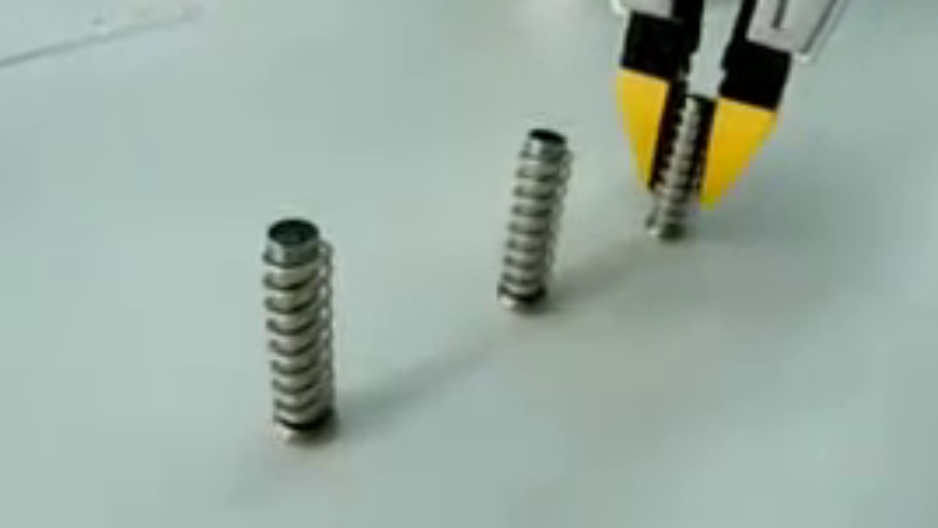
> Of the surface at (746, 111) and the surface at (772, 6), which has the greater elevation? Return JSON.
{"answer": "surface at (772, 6)"}
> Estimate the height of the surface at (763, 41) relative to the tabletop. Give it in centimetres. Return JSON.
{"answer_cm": 8.6}
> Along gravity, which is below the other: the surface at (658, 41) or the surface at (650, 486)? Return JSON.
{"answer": "surface at (650, 486)"}
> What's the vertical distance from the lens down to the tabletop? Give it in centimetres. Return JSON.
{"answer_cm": 14.1}
